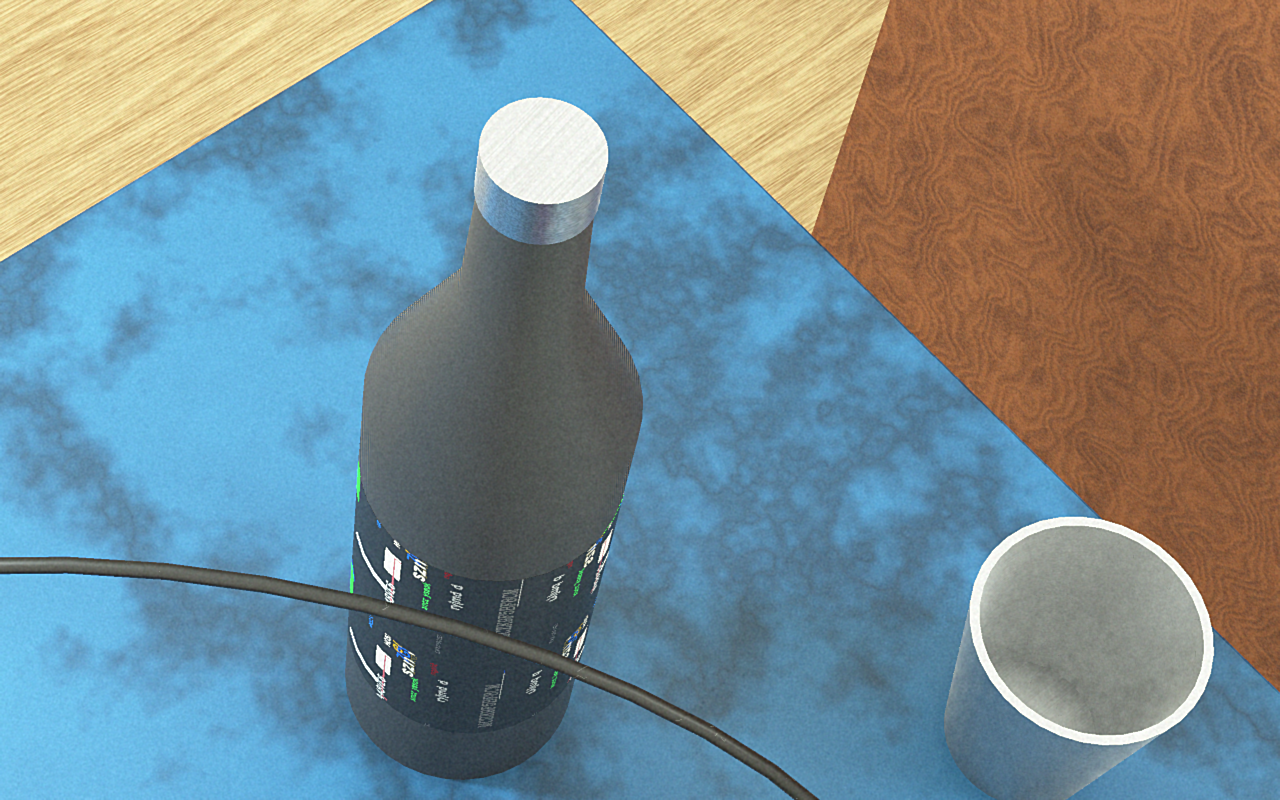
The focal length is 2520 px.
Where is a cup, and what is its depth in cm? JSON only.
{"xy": [1072, 658], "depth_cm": 85.5}
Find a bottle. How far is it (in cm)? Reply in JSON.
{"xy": [493, 462], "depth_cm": 65.0}
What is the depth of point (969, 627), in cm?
78.1
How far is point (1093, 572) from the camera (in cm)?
82.0
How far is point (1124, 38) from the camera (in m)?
1.229
